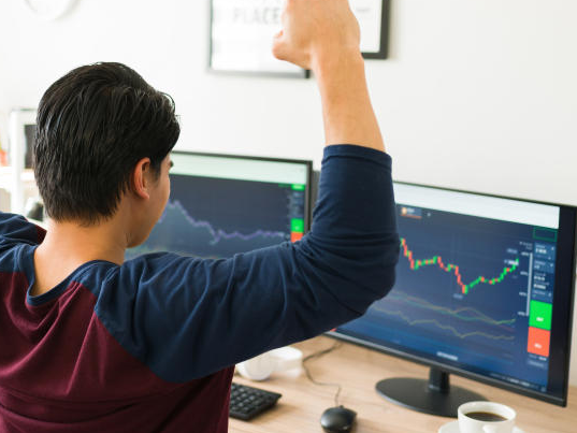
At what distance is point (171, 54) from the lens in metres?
2.55

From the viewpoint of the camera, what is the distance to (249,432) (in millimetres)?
1658

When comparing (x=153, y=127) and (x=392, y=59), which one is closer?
(x=153, y=127)

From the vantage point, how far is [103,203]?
109cm

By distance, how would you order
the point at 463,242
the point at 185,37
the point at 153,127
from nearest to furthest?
the point at 153,127 < the point at 463,242 < the point at 185,37

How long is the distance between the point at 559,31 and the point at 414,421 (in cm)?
89

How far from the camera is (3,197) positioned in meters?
2.86

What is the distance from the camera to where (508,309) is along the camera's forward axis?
172 centimetres

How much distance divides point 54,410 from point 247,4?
1.55 meters

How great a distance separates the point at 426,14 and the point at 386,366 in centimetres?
82

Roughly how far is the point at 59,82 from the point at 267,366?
992 millimetres

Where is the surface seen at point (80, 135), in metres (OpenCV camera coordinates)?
(-0.24, -0.09, 1.06)

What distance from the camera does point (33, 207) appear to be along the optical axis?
2066 mm

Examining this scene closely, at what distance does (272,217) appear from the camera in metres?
2.03

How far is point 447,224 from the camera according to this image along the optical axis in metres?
1.79

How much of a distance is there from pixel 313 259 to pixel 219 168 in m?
1.17

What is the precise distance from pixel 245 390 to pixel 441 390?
41 cm

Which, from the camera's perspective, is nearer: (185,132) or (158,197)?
(158,197)

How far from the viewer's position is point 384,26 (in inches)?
85.7

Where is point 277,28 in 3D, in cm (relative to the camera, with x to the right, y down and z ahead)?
(-3, -49, 236)

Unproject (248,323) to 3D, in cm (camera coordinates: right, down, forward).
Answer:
(-4, 11, 95)

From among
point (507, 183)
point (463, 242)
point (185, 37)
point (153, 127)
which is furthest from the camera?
point (185, 37)
